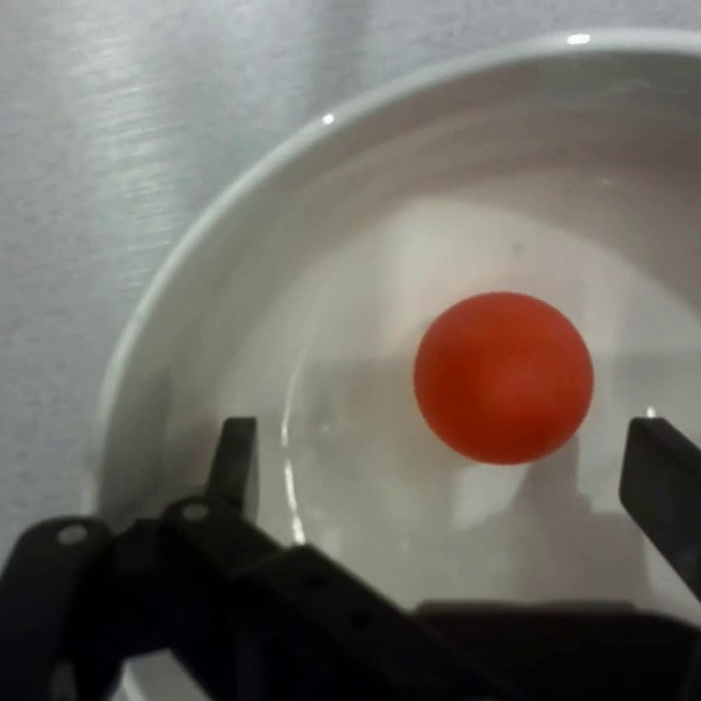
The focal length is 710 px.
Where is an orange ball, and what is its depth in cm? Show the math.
Location: (502, 379)
Edge pixels: (412, 379), (595, 379)
Apparent span = 595 − 412 = 183 px
Physical span ≈ 4.1 cm
Depth = focal length × physical span ÷ apparent span = 710 × 4.1 ÷ 183 = 15.9 cm
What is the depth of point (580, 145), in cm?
14.6
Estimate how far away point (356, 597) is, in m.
0.090
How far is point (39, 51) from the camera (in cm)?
18.8
